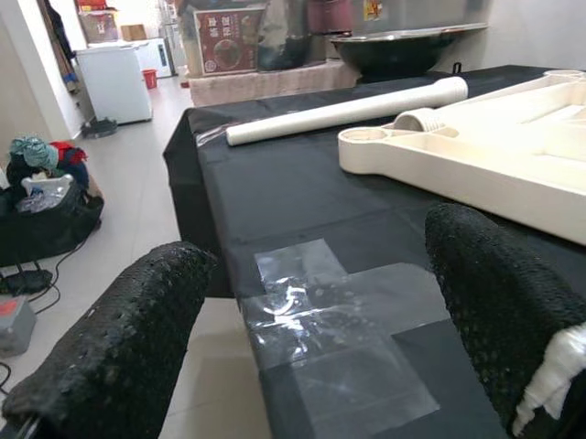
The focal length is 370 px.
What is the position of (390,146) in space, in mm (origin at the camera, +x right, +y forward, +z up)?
(92, 369, 68)

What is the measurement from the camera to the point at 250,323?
22.2 centimetres

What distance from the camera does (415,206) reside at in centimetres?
32.8

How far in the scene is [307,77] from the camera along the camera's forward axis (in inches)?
48.38

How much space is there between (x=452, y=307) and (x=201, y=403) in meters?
0.914

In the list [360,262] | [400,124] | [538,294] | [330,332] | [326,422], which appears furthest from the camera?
[400,124]

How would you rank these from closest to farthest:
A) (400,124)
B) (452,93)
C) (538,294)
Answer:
(538,294) < (400,124) < (452,93)

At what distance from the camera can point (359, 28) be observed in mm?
1110

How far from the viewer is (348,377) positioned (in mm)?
180

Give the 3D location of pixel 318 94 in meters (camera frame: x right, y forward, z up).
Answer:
(0.044, 0.770, 0.250)

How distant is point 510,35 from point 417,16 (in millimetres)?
245

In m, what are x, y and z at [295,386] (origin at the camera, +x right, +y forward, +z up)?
(-0.001, 0.180, -0.083)

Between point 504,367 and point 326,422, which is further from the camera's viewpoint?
point 326,422

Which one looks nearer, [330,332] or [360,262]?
[330,332]

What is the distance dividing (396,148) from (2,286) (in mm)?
1436

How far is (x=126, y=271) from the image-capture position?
0.258 feet

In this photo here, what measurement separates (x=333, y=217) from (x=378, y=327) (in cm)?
13.2

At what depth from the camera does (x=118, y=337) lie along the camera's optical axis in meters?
0.063

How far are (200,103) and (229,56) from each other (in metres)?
0.178

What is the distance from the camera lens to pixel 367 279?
244 millimetres

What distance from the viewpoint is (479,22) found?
1.010m

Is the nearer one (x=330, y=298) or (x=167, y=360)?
(x=167, y=360)

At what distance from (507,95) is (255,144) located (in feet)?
1.126
